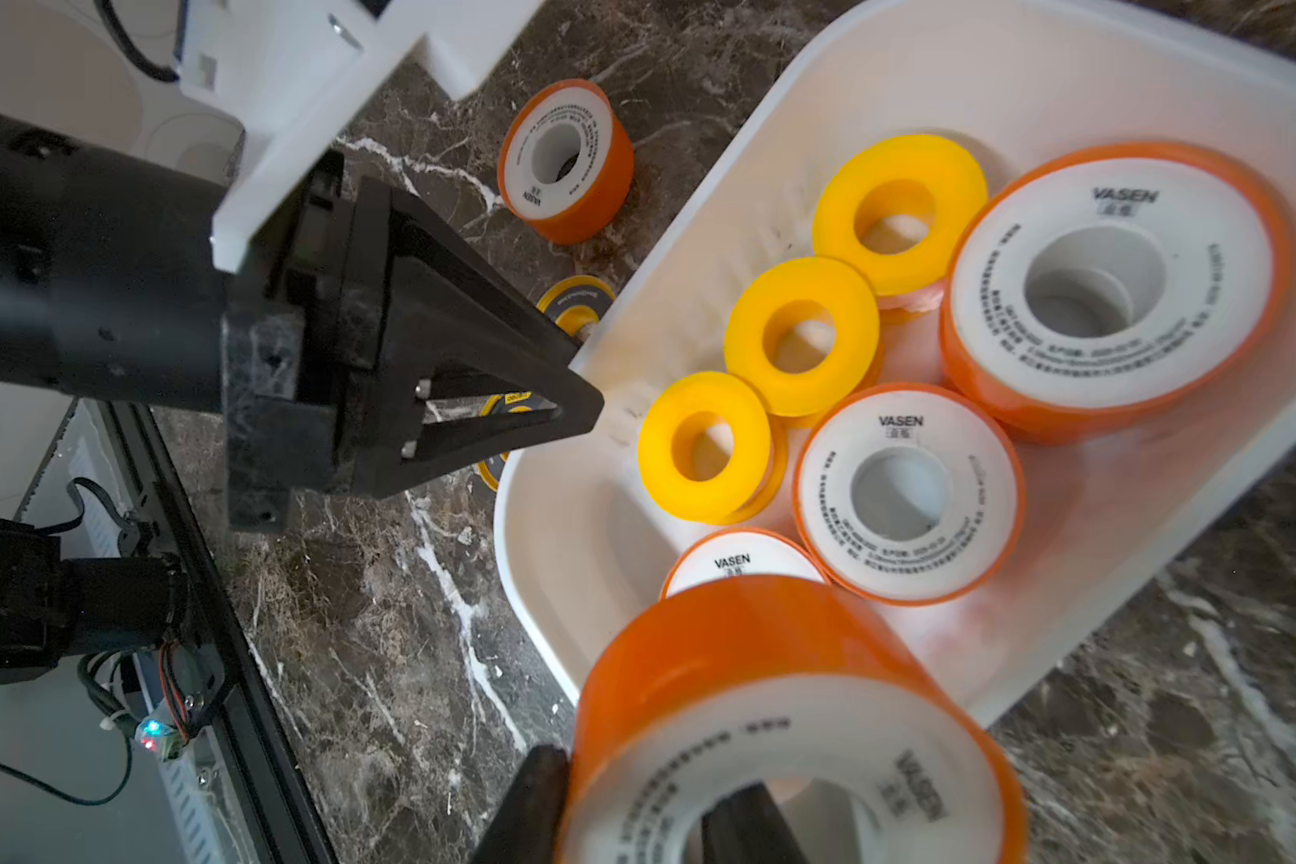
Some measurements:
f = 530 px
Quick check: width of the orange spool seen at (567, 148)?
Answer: 2.6 inches
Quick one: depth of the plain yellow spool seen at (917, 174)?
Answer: 7.5 inches
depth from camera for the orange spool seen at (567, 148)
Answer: 11.4 inches
